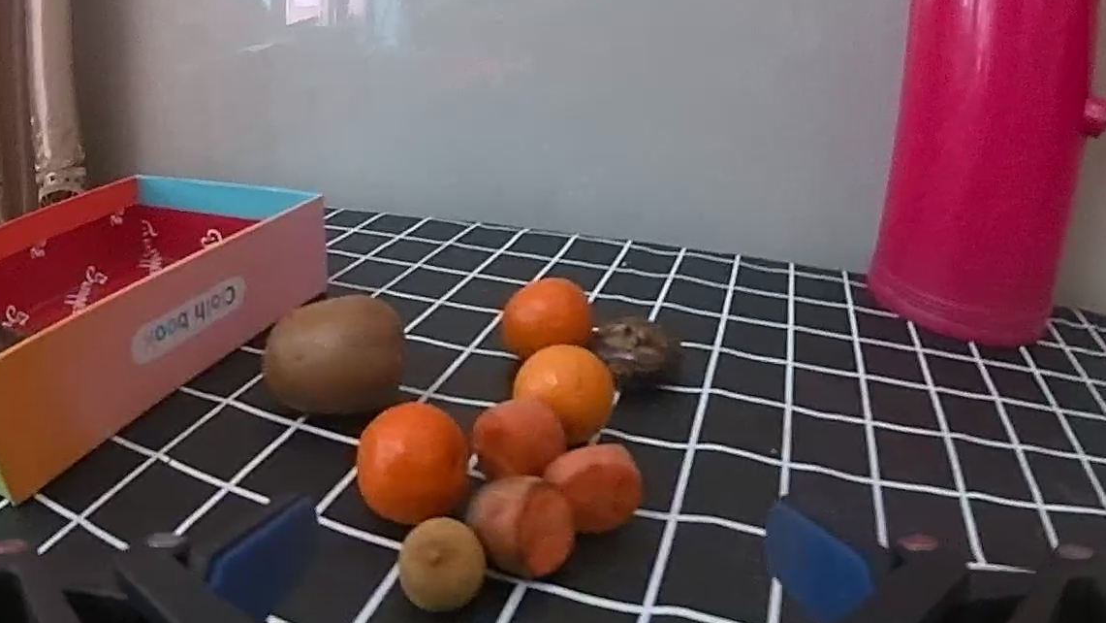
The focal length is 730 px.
The true width of the small brown fruit is 27mm.
The Euclidean distance from the small brown fruit at pixel [441, 564] to the kiwi at pixel [333, 353] measures 114mm.
